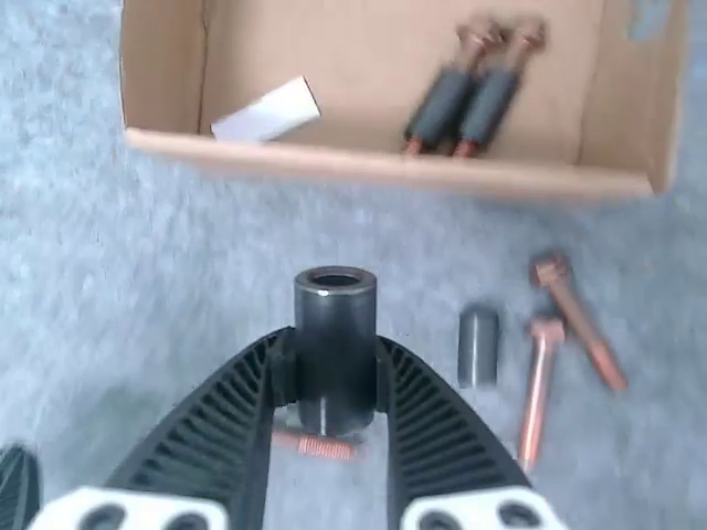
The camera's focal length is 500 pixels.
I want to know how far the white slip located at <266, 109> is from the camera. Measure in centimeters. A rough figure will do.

About 24 centimeters.

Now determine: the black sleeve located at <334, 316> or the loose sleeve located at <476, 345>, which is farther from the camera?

The loose sleeve.

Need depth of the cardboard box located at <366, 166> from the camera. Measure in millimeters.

About 173 millimeters.

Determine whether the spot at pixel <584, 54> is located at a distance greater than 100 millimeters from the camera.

Yes.

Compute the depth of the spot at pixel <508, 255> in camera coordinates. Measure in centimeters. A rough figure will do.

About 24 centimeters.

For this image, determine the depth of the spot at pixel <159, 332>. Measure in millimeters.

About 249 millimeters.

